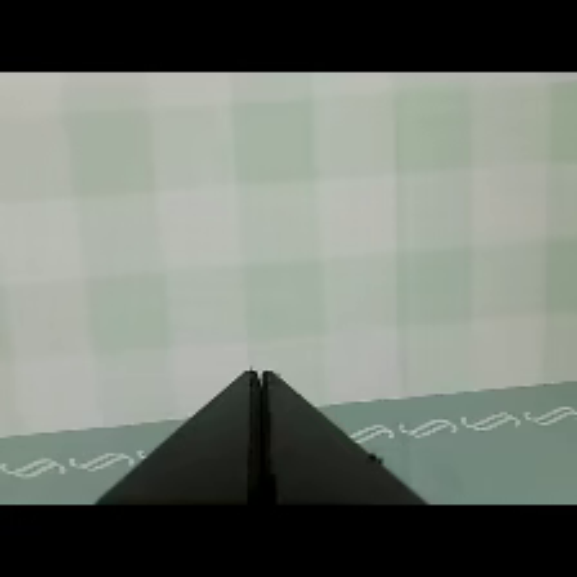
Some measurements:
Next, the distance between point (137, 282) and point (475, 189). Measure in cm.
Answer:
17.5 centimeters.
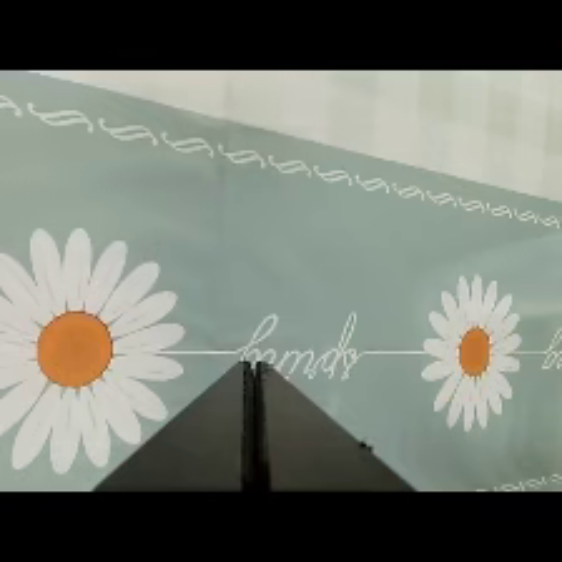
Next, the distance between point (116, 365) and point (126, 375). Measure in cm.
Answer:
0.8 centimeters.
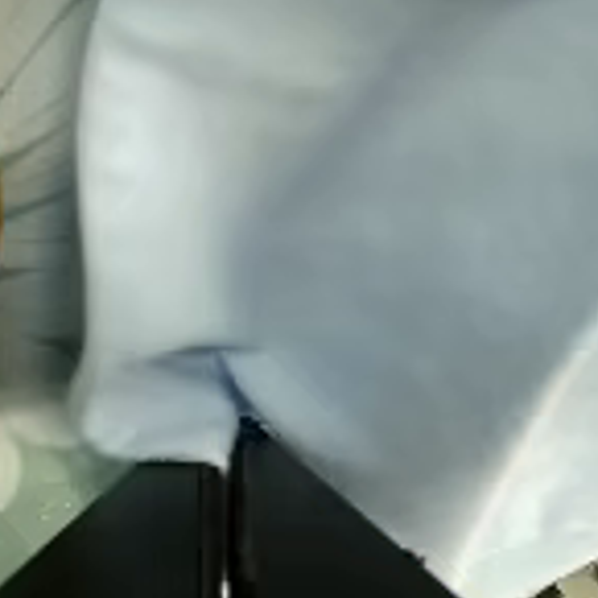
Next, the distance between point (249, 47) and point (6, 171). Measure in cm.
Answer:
3.5 centimeters.
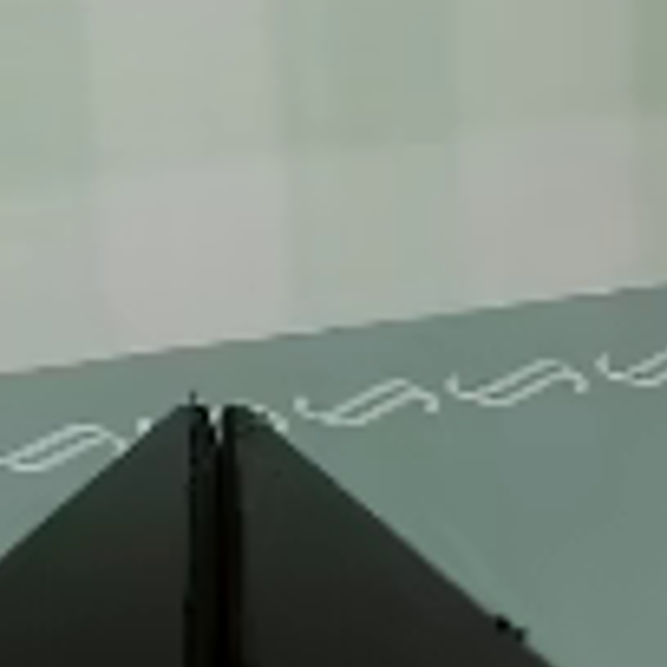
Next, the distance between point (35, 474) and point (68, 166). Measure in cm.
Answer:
6.7 centimeters.
